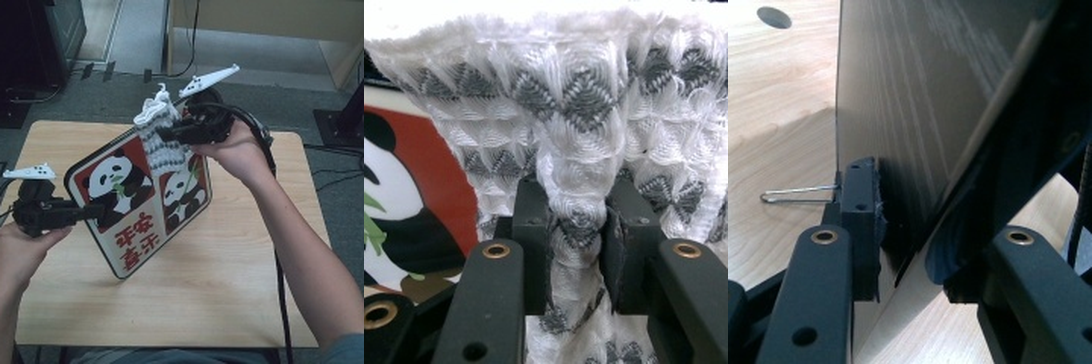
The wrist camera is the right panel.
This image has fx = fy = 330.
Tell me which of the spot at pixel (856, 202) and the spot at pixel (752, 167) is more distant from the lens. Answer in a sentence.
Between the spot at pixel (856, 202) and the spot at pixel (752, 167), the one lying at greater depth is the spot at pixel (752, 167).
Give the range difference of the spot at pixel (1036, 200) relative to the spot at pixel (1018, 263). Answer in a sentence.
Subtracting the depth of the spot at pixel (1018, 263) from that of the spot at pixel (1036, 200) gives 44.5 cm.
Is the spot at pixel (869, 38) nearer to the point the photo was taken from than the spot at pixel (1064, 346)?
no
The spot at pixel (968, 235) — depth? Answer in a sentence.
Looking through the camera, the spot at pixel (968, 235) is about 6.5 cm away.
